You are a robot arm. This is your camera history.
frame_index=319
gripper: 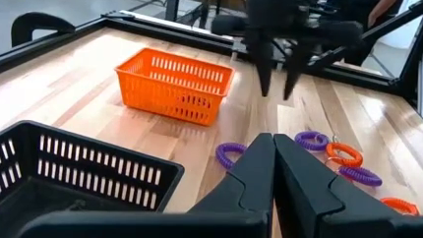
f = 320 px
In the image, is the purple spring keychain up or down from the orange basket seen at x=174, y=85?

down

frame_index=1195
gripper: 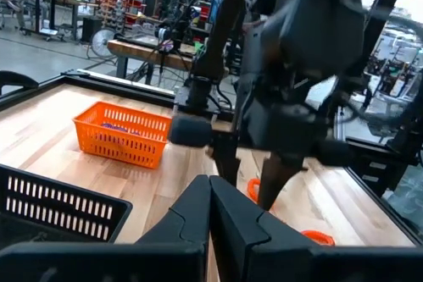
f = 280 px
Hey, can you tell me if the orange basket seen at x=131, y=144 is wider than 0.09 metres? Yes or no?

yes

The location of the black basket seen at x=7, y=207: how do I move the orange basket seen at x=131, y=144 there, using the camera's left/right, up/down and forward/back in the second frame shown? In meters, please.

0.107 to the left; 0.068 down; 0.134 back

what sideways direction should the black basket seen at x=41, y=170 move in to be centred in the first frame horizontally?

right

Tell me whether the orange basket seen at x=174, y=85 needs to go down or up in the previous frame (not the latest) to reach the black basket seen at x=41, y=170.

down

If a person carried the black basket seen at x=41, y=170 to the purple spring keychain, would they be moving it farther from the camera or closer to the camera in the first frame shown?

farther

